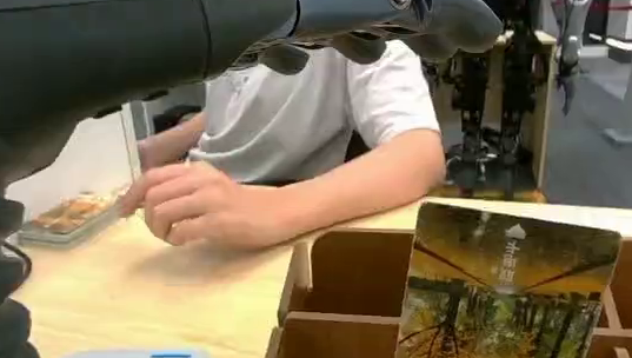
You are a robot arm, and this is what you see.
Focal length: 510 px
- pixel (175, 259) depth from viewpoint: 453 millimetres.
- which nearer pixel (554, 71) vs pixel (299, 217): Pixel (299, 217).
- pixel (320, 322) camera distance: 154 millimetres.
- depth to pixel (424, 310): 143 millimetres.
- depth at pixel (273, 221): 448 millimetres.
- sensor-to-pixel (567, 61) distance: 1826 millimetres.
- estimated 3D distance, pixel (299, 217) to pixel (554, 71): 1847 millimetres.
